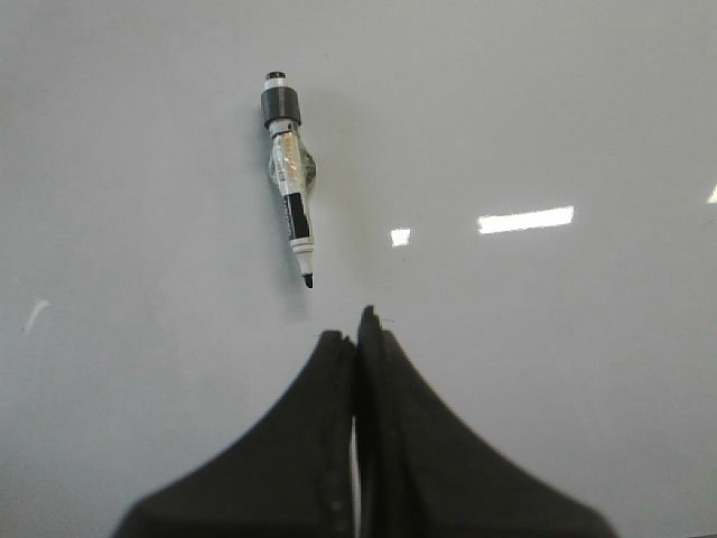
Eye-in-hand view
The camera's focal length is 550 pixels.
> Hey, which is nearer the camera, the point at (400, 507) or the point at (278, 114)?
point at (400, 507)
> how far is the point at (400, 507) from the point at (473, 248) in real life
(in cm) Roughly is fine.
30
> Estimate how far from the lens the point at (175, 204) is. (in cm) Roughly is fine.
36
> Relative to the camera, is the point at (229, 313) nearer than the point at (448, 427)? Yes or no?
No
> Can you tell if the point at (644, 137) is more than 88 cm away from the camera? Yes or no?
No
